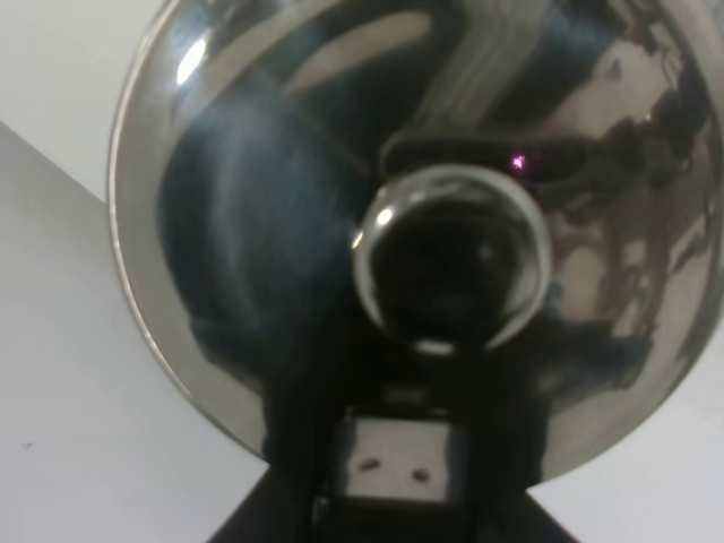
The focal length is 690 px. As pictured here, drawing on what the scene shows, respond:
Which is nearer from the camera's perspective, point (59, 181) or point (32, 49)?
point (32, 49)

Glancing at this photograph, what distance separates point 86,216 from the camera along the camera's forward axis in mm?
389

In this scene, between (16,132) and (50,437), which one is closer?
(50,437)

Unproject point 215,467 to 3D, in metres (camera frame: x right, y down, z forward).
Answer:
(-0.069, 0.094, 0.325)

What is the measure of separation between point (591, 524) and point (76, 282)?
0.970ft

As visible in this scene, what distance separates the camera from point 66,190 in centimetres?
39.1

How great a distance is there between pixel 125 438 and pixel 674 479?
0.242 meters

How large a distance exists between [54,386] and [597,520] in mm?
274

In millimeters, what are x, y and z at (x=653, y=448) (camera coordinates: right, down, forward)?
(120, 75, 287)

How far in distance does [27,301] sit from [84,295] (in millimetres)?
26

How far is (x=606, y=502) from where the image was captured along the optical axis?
1.101ft

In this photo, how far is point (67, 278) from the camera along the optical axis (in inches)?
14.29

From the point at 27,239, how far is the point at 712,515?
35.9 cm

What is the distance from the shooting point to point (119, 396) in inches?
12.97

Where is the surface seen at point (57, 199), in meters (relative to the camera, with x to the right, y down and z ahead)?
(-0.170, -0.038, 0.389)

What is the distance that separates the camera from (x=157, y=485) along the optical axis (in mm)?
311

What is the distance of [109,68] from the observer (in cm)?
29.6

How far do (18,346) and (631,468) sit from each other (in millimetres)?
286

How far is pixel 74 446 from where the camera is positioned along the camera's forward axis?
0.309 m

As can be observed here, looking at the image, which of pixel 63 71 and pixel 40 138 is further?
pixel 40 138

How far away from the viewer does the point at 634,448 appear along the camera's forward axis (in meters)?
0.293
